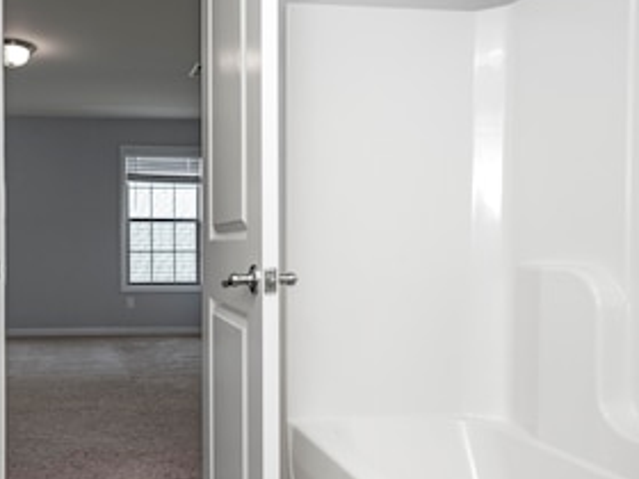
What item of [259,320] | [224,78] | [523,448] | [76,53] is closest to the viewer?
[259,320]

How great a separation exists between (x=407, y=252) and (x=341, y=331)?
332 mm

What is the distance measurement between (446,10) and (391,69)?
34cm

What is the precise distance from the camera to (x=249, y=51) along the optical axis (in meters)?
1.43

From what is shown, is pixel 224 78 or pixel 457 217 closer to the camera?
pixel 224 78

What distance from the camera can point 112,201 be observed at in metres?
7.02

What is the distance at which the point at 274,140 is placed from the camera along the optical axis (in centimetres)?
134

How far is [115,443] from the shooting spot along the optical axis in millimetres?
2874

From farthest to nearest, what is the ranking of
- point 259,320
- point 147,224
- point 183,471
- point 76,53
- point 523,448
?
point 147,224 → point 76,53 → point 183,471 → point 523,448 → point 259,320

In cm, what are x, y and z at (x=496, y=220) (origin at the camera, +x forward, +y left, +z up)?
(226, -53, 6)

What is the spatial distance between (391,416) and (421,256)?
515 millimetres

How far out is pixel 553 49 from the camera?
6.80ft

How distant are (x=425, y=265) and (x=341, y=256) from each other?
0.91 feet

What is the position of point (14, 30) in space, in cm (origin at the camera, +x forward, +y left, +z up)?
(393, 201, 140)

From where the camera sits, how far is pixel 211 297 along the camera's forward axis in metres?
1.92

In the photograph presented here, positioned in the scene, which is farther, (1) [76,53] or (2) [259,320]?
(1) [76,53]

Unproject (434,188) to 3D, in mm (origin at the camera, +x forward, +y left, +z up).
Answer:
(2218, -336, 164)

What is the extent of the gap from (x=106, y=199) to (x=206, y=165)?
5.44m

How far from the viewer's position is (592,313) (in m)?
1.91

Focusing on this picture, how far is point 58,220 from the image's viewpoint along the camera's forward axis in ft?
22.2

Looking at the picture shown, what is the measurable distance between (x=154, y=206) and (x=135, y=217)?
0.25 metres

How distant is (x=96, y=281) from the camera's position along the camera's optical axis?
694cm

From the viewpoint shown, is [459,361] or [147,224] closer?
[459,361]
